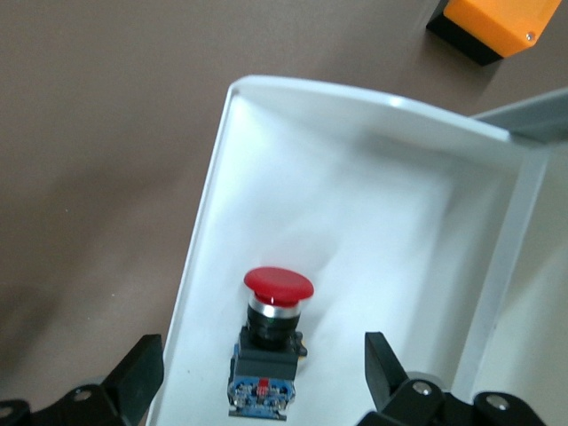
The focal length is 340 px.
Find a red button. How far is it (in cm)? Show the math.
Location: (280, 287)
Edges: (244, 280), (312, 293)
Size in the image = sqrt((312 - 244)^2 + (293 - 280)^2) = 69 px
True size: about 3.8 cm
Distance from the camera = focal length * true size / size in the image = 340 * 3.8 / 69 = 18.7 cm
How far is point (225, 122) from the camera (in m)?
0.190
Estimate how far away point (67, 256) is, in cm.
33.9
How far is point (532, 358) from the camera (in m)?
0.174
